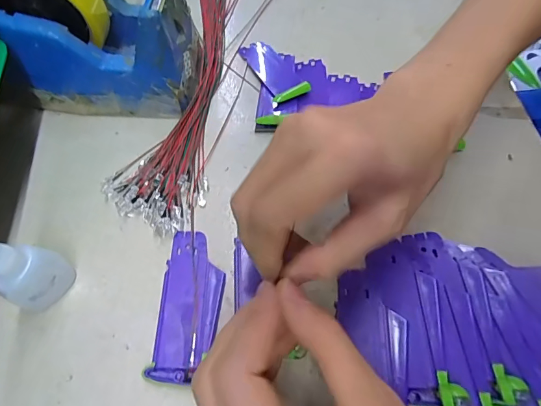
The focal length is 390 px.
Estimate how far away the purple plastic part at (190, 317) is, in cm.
24.1
